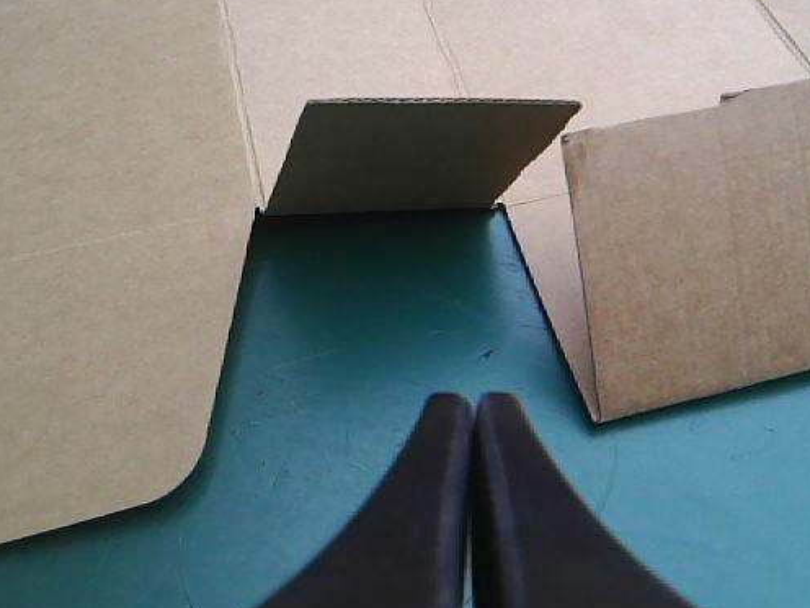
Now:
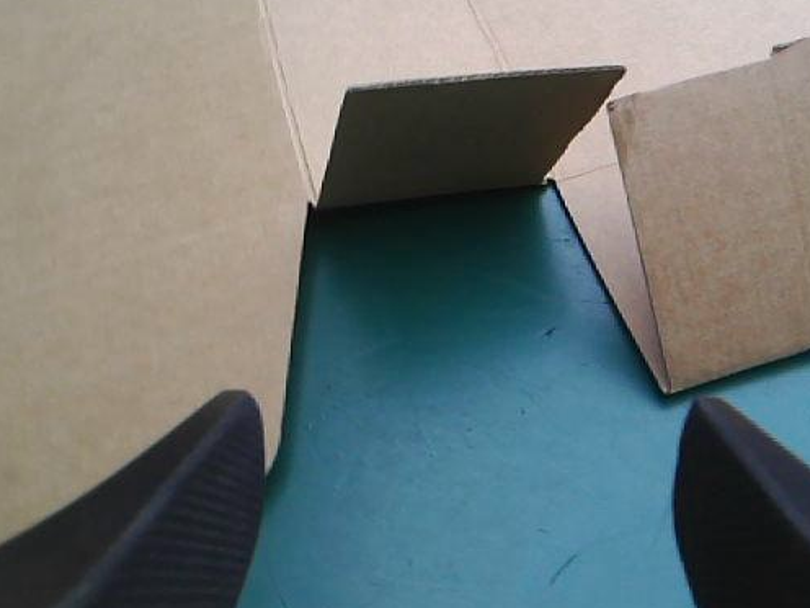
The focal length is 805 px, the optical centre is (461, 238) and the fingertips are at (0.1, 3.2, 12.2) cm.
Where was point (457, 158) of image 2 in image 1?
[410, 177]
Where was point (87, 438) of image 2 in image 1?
[1, 426]
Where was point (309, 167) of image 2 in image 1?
[260, 173]
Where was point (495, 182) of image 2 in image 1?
[446, 202]
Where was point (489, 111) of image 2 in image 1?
[445, 135]
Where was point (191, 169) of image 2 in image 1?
[138, 165]
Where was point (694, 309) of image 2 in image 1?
[630, 342]
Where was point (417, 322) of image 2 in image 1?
[356, 335]
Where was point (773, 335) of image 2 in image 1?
[702, 373]
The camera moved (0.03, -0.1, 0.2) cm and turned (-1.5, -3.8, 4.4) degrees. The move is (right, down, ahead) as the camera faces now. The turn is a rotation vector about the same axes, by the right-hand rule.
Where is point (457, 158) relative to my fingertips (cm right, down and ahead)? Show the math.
Match in image 1: (410, 177)
Lens distortion: small
Corrected for the turn = (410, 177) rotated by (1.5, 3.8, -4.4) degrees = (458, 158)
Parallax in x = 458 - 457 = 1 px, too small to triangulate
Depth ≈ 29.1 cm
Right of the camera = (x - centre x) · depth / focal length = (457 - 461) · 29.1 / 805 = -0.1 cm
Down from the camera = (y - centre y) · depth / focal length = (158 - 238) · 29.1 / 805 = -2.9 cm
From the fingertips = (right, down, depth) - fingertips = (-0.1, -2.9, 29.1) - (0.1, 3.2, 12.2) = (-0.2, -6.1, 16.9) cm
Would closing now pinch that exact spot? no
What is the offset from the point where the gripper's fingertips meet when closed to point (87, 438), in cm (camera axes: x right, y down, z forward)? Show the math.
Match in image 1: (1, 426)
Lens distortion: small
Corrected for the turn = (1, 426) rotated by (1.5, 3.8, -4.4) degrees = (86, 429)
Parallax in y = 429 - 438 = -9 px, too small to triangulate
Depth ≈ 26.6 cm
Right of the camera ≈ -12.2 cm
Down from the camera ≈ 6.6 cm
From the fingertips = (right, down, depth) - fingertips = (-12.2, 6.6, 26.6) - (0.1, 3.2, 12.2) = (-12.3, 3.4, 14.4) cm
Would closing now pinch that exact spot? no
